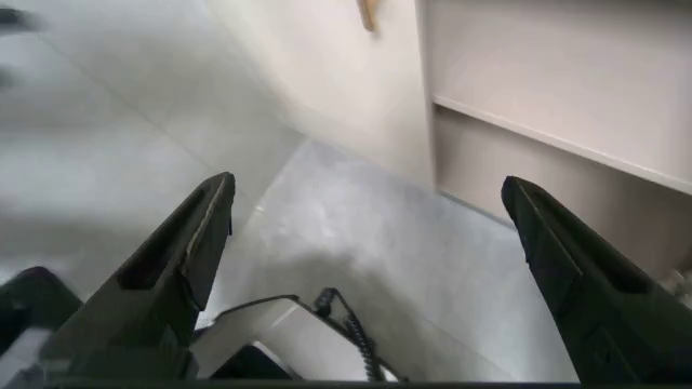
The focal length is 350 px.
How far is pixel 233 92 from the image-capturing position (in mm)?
742

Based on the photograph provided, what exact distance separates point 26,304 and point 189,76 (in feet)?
1.412

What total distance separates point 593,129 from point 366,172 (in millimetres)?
578

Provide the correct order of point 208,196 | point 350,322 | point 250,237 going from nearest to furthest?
point 208,196 < point 350,322 < point 250,237

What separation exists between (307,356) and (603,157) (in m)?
0.477

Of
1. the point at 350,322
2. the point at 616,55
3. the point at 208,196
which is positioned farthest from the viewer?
the point at 350,322

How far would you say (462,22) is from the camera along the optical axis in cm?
48.6

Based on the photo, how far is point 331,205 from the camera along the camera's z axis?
911 mm

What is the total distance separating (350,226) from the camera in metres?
0.875

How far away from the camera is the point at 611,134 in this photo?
1.213ft

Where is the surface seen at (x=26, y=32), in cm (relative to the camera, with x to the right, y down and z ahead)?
(-41.6, -21.0, 46.6)

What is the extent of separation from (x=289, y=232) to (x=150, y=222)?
32.0cm

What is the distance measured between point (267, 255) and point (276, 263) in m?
0.034

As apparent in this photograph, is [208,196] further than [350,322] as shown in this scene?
No

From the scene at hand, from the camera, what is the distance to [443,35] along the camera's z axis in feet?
1.595

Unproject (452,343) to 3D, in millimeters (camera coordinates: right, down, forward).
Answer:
(217, 301, 716)

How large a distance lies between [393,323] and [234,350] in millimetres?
333

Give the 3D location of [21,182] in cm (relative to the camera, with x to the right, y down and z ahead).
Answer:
(-48.9, -1.7, 53.7)

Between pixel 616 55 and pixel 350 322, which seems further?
pixel 350 322

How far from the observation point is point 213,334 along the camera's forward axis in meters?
0.635

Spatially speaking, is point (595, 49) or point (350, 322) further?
point (350, 322)

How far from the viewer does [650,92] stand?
0.377m

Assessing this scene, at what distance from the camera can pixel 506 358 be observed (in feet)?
2.227
